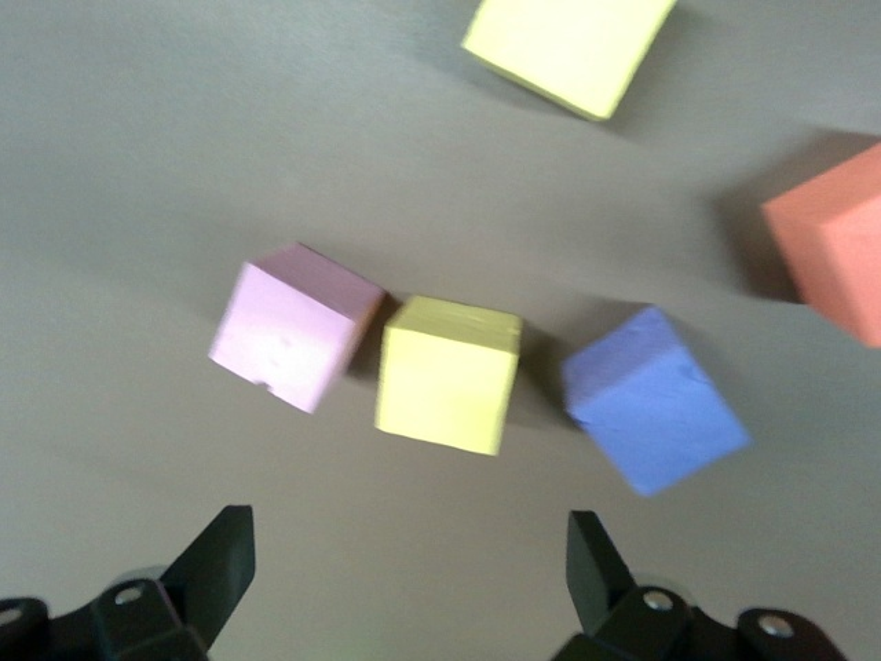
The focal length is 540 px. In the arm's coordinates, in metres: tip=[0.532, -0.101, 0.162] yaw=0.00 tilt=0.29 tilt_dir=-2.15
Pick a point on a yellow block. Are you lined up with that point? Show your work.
Yellow block: pixel (448, 371)
Going straight down, the gripper lands at: (458, 390)
Error right in the picture ~ -0.005 m
Error up in the picture ~ 0.010 m
Picture right, in the arm's axes = (cos(yaw), sin(yaw)) = (cos(0.00), sin(0.00)) = (1.000, 0.000)
Picture up, in the arm's axes = (-sin(yaw), cos(yaw)) = (0.000, 1.000)
Move = error right * picture right + error up * picture up = -0.005 * (1.000, 0.000) + 0.010 * (0.000, 1.000) = (-0.005, 0.010) m
Goal = tip + move = (0.532, -0.101) + (-0.005, 0.010) = (0.527, -0.091) m
Length of the move = sqrt((-0.005)**2 + 0.010**2) = 0.011 m
Lined up (within 0.02 m)? 0.011 < 0.02, so yes
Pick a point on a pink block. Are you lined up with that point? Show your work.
Pink block: pixel (298, 316)
Going straight down, the gripper lands at: (458, 390)
Error right in the picture ~ -0.082 m
Error up in the picture ~ 0.035 m
Picture right, in the arm's axes = (cos(yaw), sin(yaw)) = (cos(0.00), sin(0.00)) = (1.000, 0.000)
Picture up, in the arm's axes = (-sin(yaw), cos(yaw)) = (0.000, 1.000)
Move = error right * picture right + error up * picture up = -0.082 * (1.000, 0.000) + 0.035 * (0.000, 1.000) = (-0.082, 0.035) m
Goal = tip + move = (0.532, -0.101) + (-0.082, 0.035) = (0.450, -0.066) m
Length of the move = sqrt((-0.082)**2 + 0.035**2) = 0.089 m
Lined up (within 0.02 m)? 0.089 >= 0.02, so no
